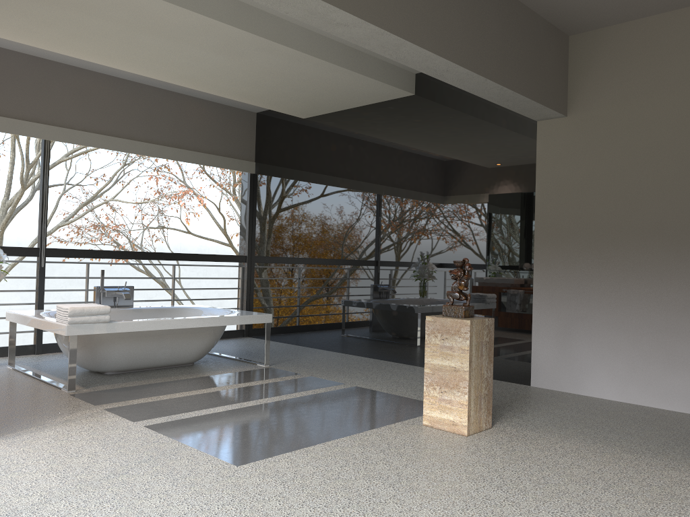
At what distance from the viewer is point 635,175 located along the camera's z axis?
465 cm

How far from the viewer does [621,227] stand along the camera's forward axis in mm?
4711

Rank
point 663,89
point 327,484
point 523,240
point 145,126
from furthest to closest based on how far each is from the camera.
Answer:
point 145,126 → point 523,240 → point 663,89 → point 327,484

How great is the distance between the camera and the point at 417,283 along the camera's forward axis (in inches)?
239

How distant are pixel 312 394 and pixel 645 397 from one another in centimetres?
254

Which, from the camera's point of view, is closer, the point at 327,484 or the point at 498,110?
the point at 327,484

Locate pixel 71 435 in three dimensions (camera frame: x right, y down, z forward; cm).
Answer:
(-153, 103, 336)

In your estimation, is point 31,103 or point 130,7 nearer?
point 130,7

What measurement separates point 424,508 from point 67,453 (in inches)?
72.3

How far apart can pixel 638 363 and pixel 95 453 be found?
3.85 m

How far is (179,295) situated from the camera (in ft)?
29.1

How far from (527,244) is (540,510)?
3.08 metres

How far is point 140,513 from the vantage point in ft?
7.75

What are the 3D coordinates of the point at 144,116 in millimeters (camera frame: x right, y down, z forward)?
(-2294, -1562, 6837)

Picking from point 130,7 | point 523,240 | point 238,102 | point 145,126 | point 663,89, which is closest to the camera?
point 130,7

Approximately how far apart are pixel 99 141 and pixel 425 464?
5.11 m

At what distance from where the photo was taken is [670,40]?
4.51 m

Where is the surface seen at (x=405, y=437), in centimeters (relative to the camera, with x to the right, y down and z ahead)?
(35, 109, 351)

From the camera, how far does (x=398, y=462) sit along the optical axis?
10.1 ft

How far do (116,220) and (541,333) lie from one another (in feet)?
19.0

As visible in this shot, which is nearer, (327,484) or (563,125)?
(327,484)

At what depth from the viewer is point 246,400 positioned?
14.3 feet

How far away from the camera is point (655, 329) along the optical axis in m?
4.52
